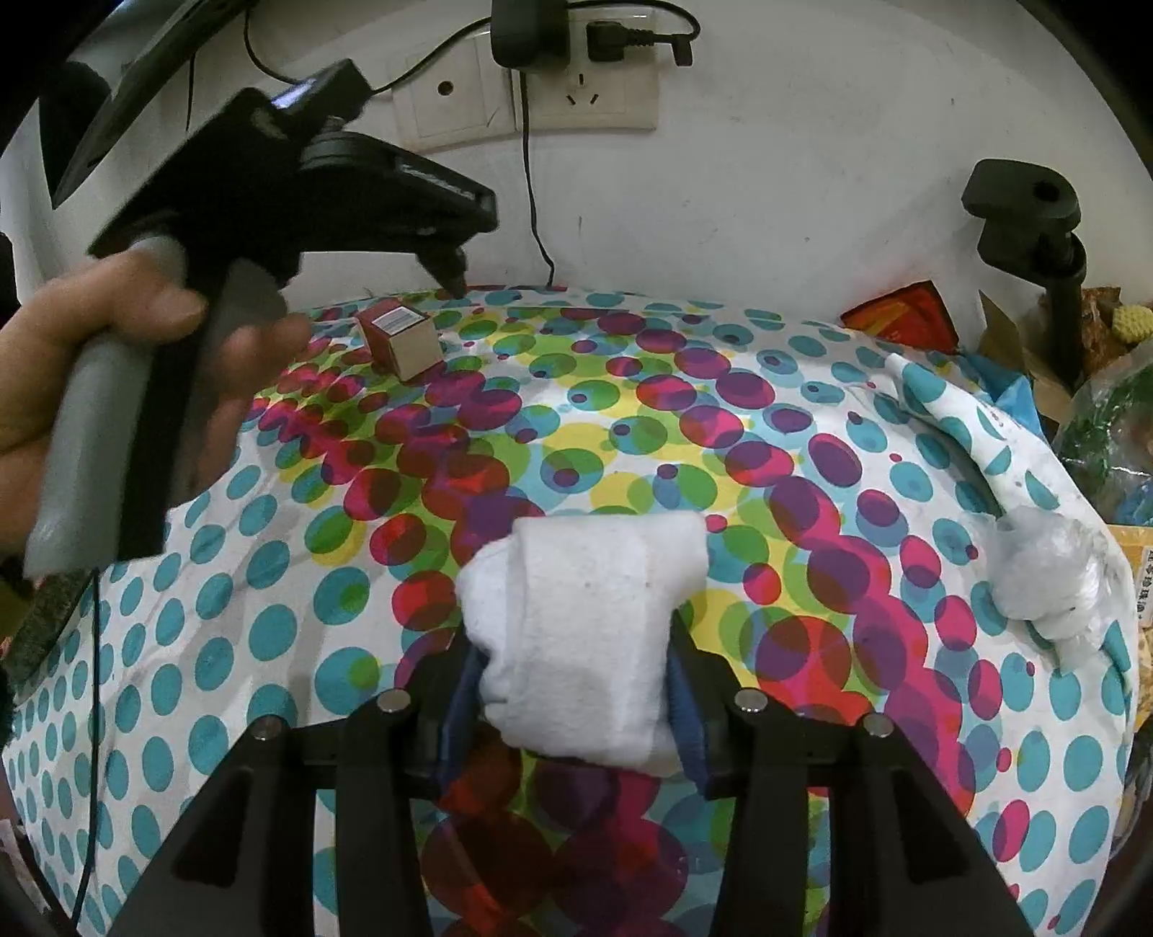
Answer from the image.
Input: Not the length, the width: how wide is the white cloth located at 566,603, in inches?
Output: Around 1.8 inches across.
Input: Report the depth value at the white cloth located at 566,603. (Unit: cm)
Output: Close to 9.2 centimeters.
